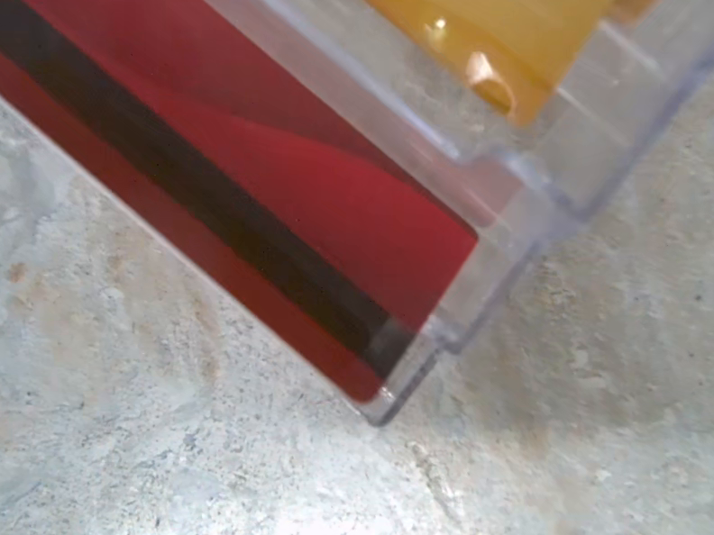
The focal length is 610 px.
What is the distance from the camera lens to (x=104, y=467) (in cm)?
16.9

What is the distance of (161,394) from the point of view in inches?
6.44

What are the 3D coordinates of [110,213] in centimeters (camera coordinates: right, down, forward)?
(-6.1, -1.3, 16.2)

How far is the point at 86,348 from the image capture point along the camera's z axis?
0.167 metres

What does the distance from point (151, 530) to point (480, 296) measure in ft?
0.333

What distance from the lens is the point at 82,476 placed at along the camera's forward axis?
170 mm

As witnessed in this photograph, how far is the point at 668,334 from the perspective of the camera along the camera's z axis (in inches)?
5.36

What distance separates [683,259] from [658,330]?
17mm

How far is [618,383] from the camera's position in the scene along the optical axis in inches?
5.49

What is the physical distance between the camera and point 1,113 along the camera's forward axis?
0.541ft

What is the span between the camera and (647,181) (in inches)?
5.28

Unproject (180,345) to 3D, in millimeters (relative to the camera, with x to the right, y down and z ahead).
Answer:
(-43, 18, 161)

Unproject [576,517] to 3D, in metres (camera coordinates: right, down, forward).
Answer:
(0.054, 0.057, 0.144)

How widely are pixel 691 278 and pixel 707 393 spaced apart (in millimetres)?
26

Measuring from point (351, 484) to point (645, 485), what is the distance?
0.072 metres

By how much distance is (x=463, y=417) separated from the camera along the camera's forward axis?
0.485ft
